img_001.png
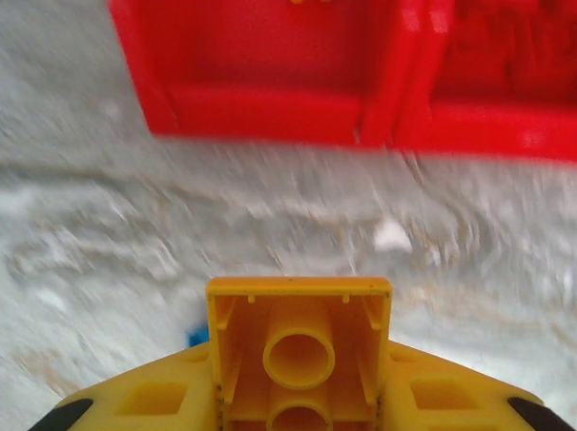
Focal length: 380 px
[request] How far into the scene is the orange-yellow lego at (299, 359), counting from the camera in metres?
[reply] 0.076 m
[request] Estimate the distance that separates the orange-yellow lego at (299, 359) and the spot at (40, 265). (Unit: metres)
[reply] 0.205 m
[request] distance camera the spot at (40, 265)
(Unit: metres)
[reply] 0.218 m
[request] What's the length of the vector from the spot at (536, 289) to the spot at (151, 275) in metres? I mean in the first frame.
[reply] 0.223 m
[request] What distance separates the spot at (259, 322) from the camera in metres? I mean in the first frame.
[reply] 0.081 m
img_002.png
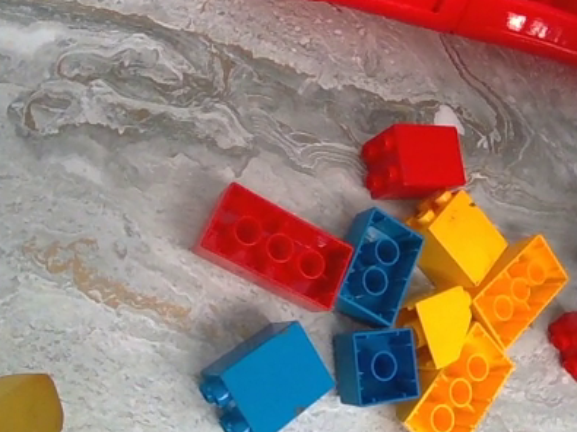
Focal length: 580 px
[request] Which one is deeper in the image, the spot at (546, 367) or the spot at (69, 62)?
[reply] The spot at (546, 367)
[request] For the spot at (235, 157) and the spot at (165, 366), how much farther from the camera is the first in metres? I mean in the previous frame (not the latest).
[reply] 0.144 m
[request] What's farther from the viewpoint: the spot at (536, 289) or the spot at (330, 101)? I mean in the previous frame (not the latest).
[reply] The spot at (536, 289)
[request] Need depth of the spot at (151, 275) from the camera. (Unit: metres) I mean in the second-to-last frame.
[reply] 0.217 m
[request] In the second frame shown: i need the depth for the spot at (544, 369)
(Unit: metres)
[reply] 0.319 m
